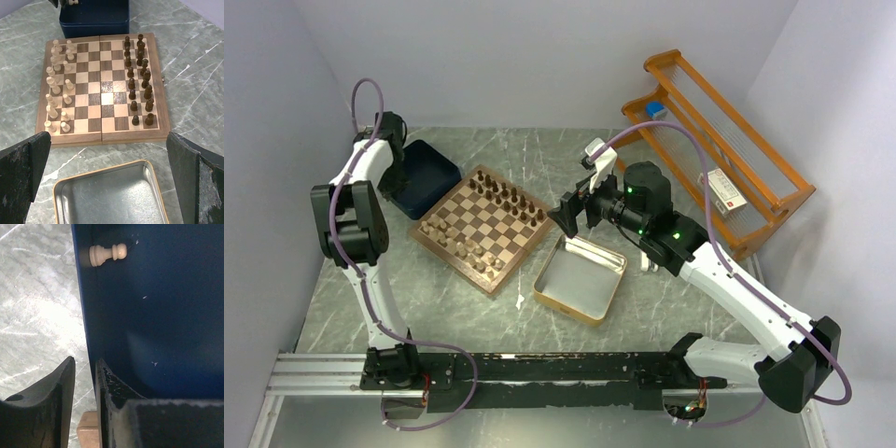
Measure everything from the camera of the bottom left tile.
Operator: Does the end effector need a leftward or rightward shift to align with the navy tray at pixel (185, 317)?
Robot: In this image, the navy tray at pixel (185, 317) sits on the gripper's right.
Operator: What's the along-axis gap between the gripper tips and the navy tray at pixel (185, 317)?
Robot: Along the gripper's pointing direction, the navy tray at pixel (185, 317) lies ahead of the fingertips by 3.9 cm.
